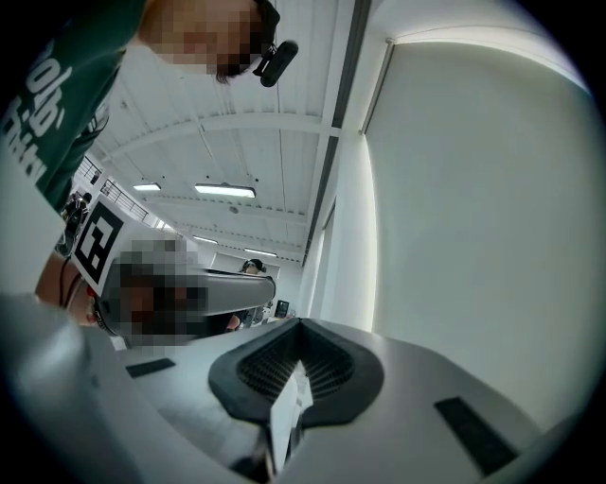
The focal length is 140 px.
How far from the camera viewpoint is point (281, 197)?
263.0cm

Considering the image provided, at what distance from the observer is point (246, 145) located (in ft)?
5.445

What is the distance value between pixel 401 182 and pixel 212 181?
122.06 inches

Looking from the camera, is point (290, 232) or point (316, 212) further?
point (290, 232)

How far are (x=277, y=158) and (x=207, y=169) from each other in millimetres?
1399

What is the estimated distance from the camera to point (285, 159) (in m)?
1.830

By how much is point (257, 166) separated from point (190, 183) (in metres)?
1.858

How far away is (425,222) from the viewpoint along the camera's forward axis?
337 millimetres

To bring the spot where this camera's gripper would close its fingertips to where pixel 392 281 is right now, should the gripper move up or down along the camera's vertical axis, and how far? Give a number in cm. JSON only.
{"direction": "down", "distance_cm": 7.5}

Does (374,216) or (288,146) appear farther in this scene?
(288,146)

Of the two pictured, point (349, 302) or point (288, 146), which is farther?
point (288, 146)

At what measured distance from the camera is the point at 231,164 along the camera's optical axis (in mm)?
2014

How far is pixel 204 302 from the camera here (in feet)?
0.287

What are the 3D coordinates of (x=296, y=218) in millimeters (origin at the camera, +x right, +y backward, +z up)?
(-121, -3109, 595)

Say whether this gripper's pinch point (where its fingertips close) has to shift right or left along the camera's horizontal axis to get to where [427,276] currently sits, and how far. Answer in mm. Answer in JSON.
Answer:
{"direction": "right", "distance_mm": 334}

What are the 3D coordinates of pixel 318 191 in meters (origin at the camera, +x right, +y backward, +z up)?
(0.272, -2.299, 0.914)

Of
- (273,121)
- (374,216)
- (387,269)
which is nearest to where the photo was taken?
(387,269)

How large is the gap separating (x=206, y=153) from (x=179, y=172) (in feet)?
3.622

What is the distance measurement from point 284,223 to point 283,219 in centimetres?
47.5

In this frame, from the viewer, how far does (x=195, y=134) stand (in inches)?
57.70

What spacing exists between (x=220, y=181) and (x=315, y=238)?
91.56 inches

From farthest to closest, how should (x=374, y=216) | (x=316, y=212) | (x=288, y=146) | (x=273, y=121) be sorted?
(x=316, y=212) > (x=288, y=146) > (x=273, y=121) > (x=374, y=216)

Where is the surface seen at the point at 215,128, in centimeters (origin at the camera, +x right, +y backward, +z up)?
(-105.4, -128.1, 143.2)

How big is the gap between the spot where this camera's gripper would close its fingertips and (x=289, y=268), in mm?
6076

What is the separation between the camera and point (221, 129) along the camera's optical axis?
1.295 m

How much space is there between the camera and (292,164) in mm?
1896

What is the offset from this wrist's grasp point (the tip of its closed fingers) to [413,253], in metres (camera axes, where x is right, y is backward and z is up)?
(0.348, -0.269, 0.029)
